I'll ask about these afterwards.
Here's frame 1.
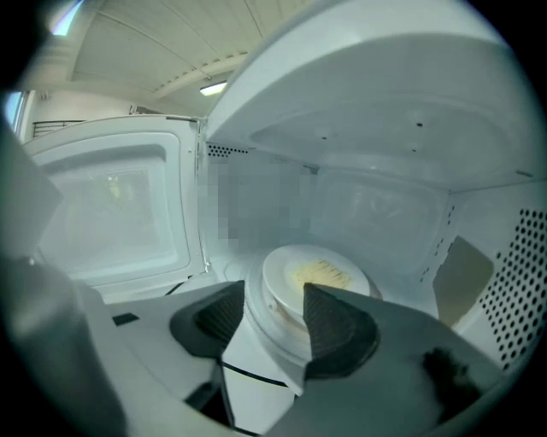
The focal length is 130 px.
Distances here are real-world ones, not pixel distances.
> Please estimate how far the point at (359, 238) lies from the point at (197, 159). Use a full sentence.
The actual distance between the point at (359, 238) and the point at (197, 159) is close to 33.7 centimeters.
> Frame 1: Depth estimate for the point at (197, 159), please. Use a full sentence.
Along the camera's viewing axis, the point at (197, 159) is 14.4 centimeters out.
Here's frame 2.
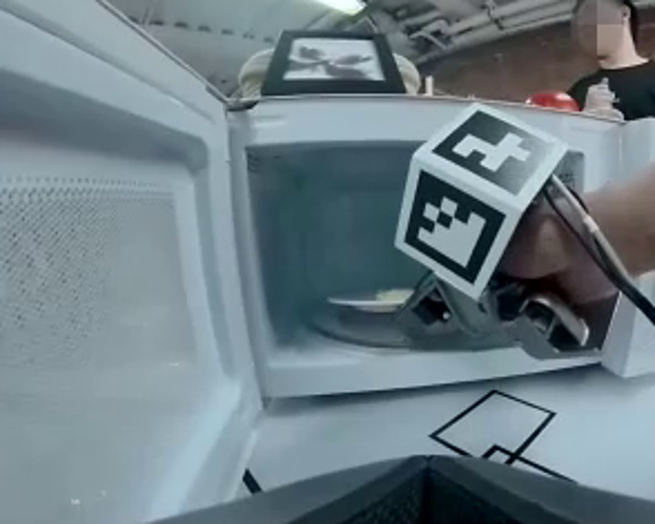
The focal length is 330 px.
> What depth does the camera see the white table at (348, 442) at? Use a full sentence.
From the lens, the white table at (348, 442) is about 23.0 centimeters away.
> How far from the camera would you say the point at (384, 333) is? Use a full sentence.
Looking through the camera, the point at (384, 333) is about 31.5 centimeters away.
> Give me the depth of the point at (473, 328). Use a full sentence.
Looking through the camera, the point at (473, 328) is about 19.8 centimeters away.
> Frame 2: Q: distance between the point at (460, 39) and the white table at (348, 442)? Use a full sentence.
The white table at (348, 442) lies at a distance from the point at (460, 39) of about 350.8 centimeters.
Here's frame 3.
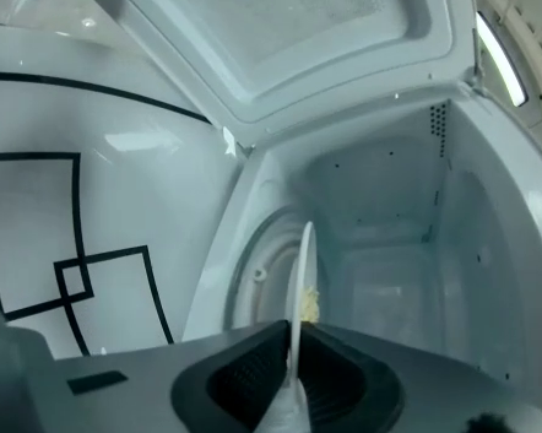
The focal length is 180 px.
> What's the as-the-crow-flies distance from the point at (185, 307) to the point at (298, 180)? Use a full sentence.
The point at (185, 307) and the point at (298, 180) are 18.3 centimeters apart.
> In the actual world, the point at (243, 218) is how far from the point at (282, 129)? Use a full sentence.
The straight-line distance between the point at (243, 218) and the point at (282, 129) is 9.8 centimeters.
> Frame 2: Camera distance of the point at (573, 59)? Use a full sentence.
Along the camera's viewing axis, the point at (573, 59) is 205.4 centimeters out.
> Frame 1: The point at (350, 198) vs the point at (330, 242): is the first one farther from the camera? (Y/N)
N
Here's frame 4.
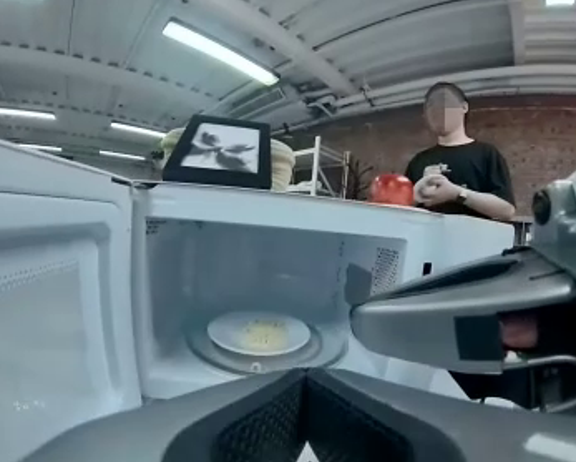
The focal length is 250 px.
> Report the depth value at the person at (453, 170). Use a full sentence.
Measured from the camera, the person at (453, 170) is 99.3 centimeters away.
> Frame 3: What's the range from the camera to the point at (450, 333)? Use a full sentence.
From where the picture was taken, the point at (450, 333) is about 15.7 centimeters away.
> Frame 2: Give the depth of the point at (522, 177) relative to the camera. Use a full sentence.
The camera is separated from the point at (522, 177) by 14.0 centimeters.
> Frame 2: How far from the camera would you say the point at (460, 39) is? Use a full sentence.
Relative to the camera, the point at (460, 39) sits at a depth of 269.2 centimeters.
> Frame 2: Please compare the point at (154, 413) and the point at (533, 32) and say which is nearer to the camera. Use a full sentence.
Comparing how far the point at (154, 413) and the point at (533, 32) are from the camera, the nearer is the point at (154, 413).
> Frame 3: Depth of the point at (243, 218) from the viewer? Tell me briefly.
The depth at the point at (243, 218) is 16.8 centimeters.
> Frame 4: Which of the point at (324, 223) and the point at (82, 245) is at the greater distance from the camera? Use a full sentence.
Of the point at (324, 223) and the point at (82, 245), the more distant from the viewpoint is the point at (324, 223).
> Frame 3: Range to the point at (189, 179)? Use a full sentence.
The point at (189, 179) lies at roughly 17.0 centimeters from the camera.
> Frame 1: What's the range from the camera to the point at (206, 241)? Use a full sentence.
The point at (206, 241) has a depth from the camera of 18.3 centimeters.
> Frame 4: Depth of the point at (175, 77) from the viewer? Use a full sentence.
Measured from the camera, the point at (175, 77) is 279.3 centimeters away.
